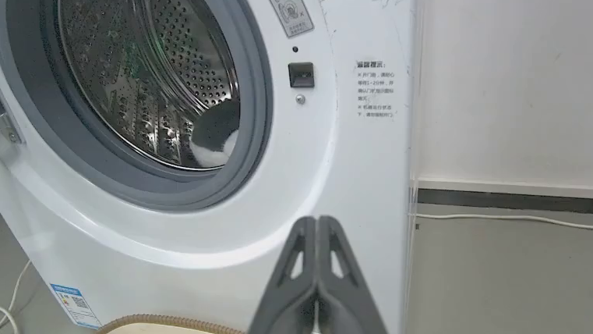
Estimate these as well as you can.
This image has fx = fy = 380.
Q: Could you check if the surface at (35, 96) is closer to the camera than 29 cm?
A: No.
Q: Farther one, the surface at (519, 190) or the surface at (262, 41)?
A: The surface at (519, 190).
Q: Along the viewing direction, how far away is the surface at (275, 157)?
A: 40.5 cm.
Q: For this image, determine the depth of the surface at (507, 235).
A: 82.0 cm.
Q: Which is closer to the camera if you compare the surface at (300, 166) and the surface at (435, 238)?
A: The surface at (300, 166).
